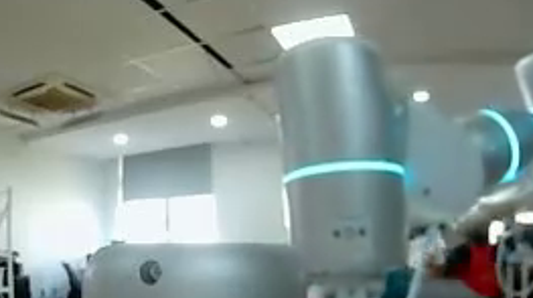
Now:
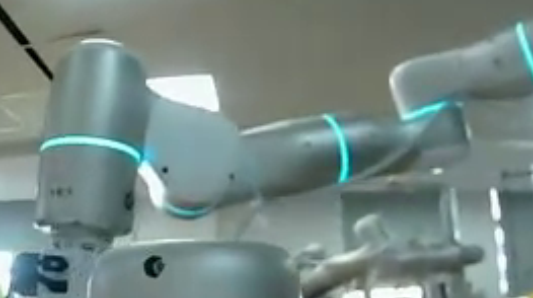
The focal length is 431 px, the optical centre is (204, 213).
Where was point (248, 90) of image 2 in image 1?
[383, 25]
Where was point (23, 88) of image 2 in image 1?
[163, 48]
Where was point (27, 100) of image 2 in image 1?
[167, 58]
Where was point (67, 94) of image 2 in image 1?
[317, 128]
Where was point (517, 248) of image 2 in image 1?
out of view
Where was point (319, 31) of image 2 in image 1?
out of view
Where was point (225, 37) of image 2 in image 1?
out of view
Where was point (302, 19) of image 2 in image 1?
out of view
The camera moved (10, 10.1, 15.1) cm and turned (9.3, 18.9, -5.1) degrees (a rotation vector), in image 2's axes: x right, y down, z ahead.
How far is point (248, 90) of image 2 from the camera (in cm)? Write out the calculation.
Match in image 1: (383, 25)
Lens distortion: too large to triangulate
Estimated depth ≈ 324.7 cm
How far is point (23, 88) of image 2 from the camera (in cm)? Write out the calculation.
Match in image 1: (163, 48)
Lens distortion: too large to triangulate
Estimated depth ≈ 310.6 cm
